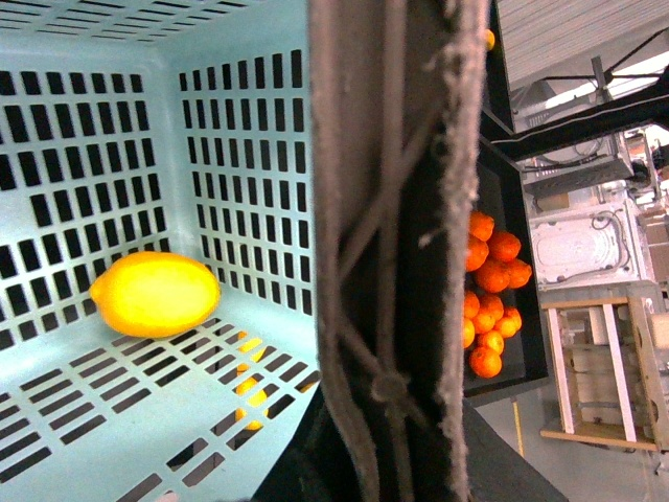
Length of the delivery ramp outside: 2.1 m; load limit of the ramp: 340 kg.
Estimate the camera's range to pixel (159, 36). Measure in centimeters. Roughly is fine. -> 27
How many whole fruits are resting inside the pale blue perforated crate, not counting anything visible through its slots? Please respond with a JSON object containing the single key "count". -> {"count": 1}
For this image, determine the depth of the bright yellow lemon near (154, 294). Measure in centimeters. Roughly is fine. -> 29
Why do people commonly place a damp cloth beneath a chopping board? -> A damp cloth helps to prevent the board from slipping while food is being cut.
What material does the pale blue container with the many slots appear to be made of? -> Moulded plastic
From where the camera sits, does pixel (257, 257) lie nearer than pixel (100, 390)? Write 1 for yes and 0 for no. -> 0
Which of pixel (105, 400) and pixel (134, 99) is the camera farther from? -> pixel (134, 99)
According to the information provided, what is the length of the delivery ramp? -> 2.1 m
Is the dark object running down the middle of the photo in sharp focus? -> No, the dark object in the middle appears blurred and out of focus.
